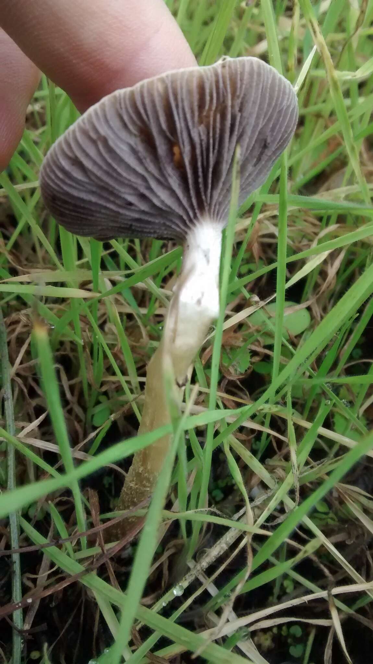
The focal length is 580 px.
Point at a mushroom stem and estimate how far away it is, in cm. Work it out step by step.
Position in the image: (180, 352)
Endpoints: (119, 538), (211, 222)
Apparent span = sqrt((211 - 119)^2 + (538 - 222)^2) = 329 px
True span: about 5.4 cm
Distance = focal length * true span / apparent span = 580 * 5.4 / 329 = 9.5 cm
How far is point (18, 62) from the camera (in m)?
0.133
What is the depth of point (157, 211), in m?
0.099
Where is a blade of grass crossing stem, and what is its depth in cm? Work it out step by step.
Position in the image: (217, 338)
Endpoints: (190, 550), (237, 145)
Apparent span = sqrt((237 - 190)^2 + (550 - 145)^2) = 408 px
True span: about 5.5 cm
Distance = focal length * true span / apparent span = 580 * 5.5 / 408 = 7.8 cm
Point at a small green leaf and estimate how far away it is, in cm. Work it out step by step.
Position in the image: (289, 321)
Endpoints: (250, 323), (310, 319)
Apparent span = sqrt((310 - 250)^2 + (323 - 319)^2) = 60 px
True span: about 1.3 cm
Distance = focal length * true span / apparent span = 580 * 1.3 / 60 = 12.6 cm
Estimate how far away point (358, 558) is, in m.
0.109
